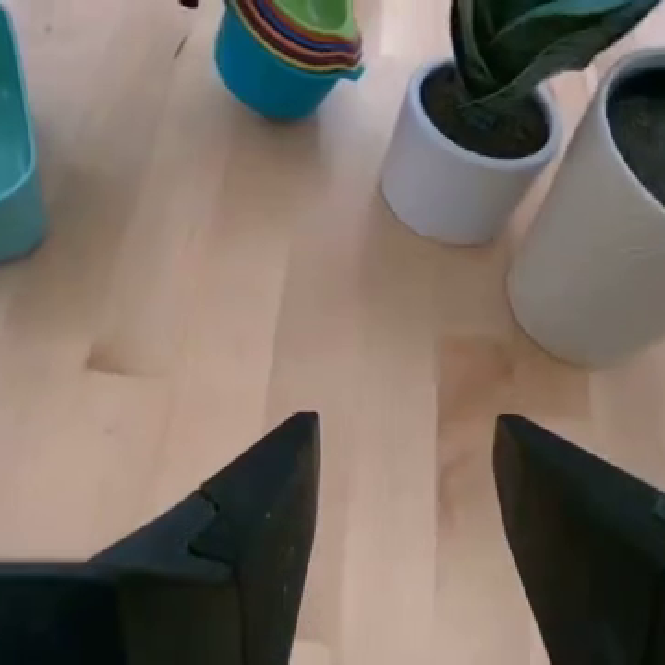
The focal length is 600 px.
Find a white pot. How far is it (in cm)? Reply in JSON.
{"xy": [453, 191], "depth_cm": 35.1}
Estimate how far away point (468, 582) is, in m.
0.293
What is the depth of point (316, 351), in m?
0.336
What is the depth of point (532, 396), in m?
0.350
